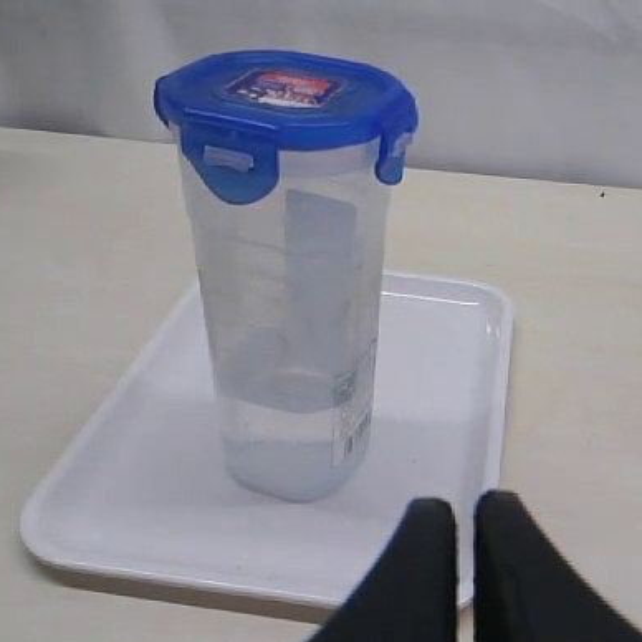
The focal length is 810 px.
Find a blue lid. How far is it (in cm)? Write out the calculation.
Pixel: (240, 106)
Opposite edges: (180, 135), (414, 105)
Apparent size = sqrt((414 - 180)^2 + (135 - 105)^2) = 236 px
Physical size: about 8.2 cm
Depth = focal length * physical size / apparent size = 810 * 8.2 / 236 = 28.1 cm
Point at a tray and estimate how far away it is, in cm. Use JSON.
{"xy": [141, 503], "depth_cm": 37.0}
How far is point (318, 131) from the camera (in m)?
0.26
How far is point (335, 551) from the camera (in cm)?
35.7
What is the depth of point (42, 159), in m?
0.67
